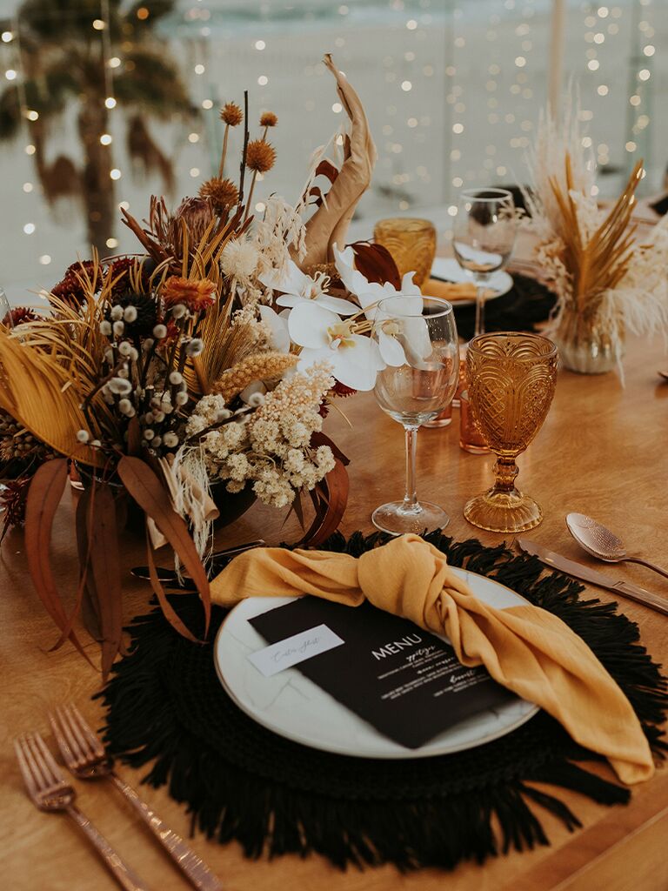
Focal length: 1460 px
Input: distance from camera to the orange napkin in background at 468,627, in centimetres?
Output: approximately 108.3 centimetres
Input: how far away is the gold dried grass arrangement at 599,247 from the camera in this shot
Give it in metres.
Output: approximately 1.610 metres
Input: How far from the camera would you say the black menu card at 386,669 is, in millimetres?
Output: approximately 1072 millimetres
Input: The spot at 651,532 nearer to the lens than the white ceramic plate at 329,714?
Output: no
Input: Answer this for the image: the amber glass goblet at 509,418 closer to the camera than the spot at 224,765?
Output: no
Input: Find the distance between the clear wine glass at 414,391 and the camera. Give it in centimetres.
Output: approximately 127.3 centimetres
